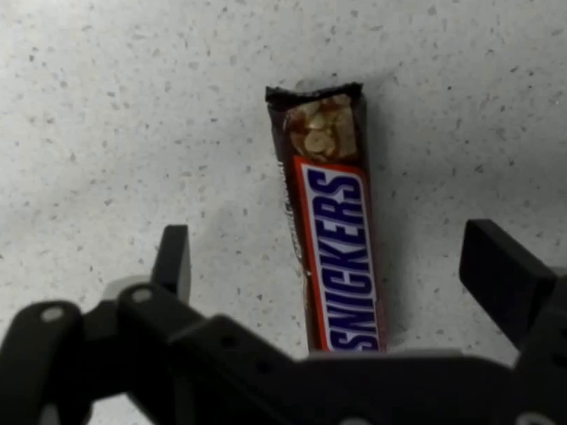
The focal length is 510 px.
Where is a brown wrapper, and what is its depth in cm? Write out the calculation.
Position in the image: (319, 118)
Edge pixels: (289, 222), (371, 215)
Span in the image = √((371 − 289)² + (222 − 215)²) = 82 px
Physical span ≈ 2.9 cm
Distance from the camera = focal length × physical span / span in the image = 510 × 2.9 / 82 = 18.0 cm
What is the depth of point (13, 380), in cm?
8.7
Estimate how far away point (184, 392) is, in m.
0.095
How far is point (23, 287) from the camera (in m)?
0.210
